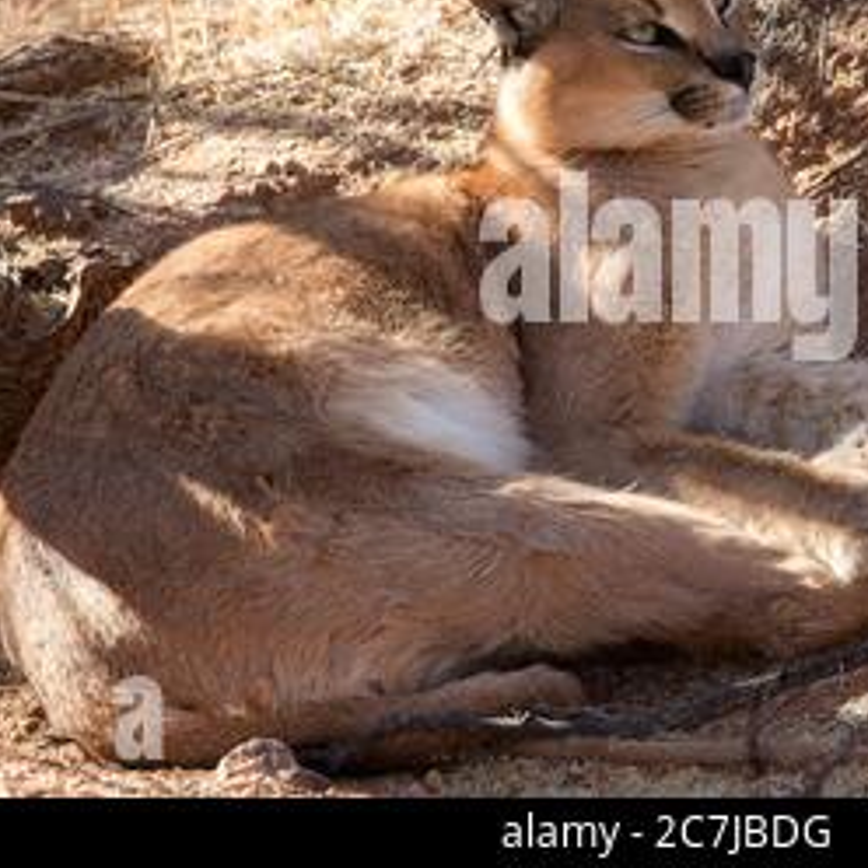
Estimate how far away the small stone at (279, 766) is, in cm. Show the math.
Edges: (214, 772), (329, 781)
Physical size ≈ 19.5 cm
Size in pixels = √((329 − 214)² + (781 − 772)²) = 115 px
Focal length ≈ 2650 px
Distance = focal length × physical size ÷ size in pixels = 2650 × 19.5 ÷ 115 = 449.3 cm
